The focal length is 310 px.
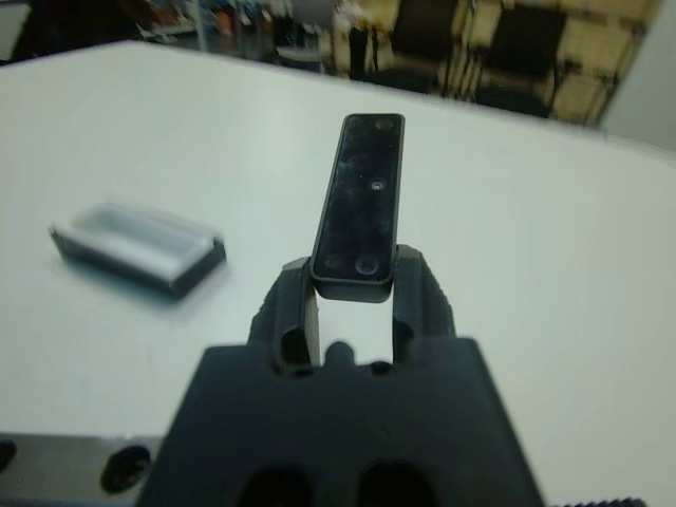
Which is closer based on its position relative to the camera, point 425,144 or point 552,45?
point 425,144

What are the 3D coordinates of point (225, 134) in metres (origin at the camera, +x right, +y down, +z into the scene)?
(-0.153, -0.170, 0.390)

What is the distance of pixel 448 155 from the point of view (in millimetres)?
401

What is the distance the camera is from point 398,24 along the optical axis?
2172mm

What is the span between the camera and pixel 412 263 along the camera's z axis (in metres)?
0.100

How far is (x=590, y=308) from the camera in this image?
23.0cm

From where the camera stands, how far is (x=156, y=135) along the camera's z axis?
0.374m

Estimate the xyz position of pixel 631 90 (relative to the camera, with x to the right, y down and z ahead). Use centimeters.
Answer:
(179.2, -114.8, 192.6)

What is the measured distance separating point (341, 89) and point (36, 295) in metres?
0.550

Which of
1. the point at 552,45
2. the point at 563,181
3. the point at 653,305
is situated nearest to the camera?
the point at 653,305

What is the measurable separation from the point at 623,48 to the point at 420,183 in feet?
8.633

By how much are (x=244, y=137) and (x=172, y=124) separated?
101mm

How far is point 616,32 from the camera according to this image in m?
1.872

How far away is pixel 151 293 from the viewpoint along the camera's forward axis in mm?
199

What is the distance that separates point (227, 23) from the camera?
3572mm

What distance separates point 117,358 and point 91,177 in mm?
223

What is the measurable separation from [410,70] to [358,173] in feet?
8.439

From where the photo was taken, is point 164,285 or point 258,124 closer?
point 164,285

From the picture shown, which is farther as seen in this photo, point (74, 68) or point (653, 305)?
point (74, 68)

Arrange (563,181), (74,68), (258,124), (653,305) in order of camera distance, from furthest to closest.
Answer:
1. (74,68)
2. (258,124)
3. (563,181)
4. (653,305)

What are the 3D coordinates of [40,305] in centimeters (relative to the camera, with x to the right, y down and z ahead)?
(-18.7, 2.1, 18.6)

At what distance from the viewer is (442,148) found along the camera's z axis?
414 millimetres

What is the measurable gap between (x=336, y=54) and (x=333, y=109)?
2.340 meters
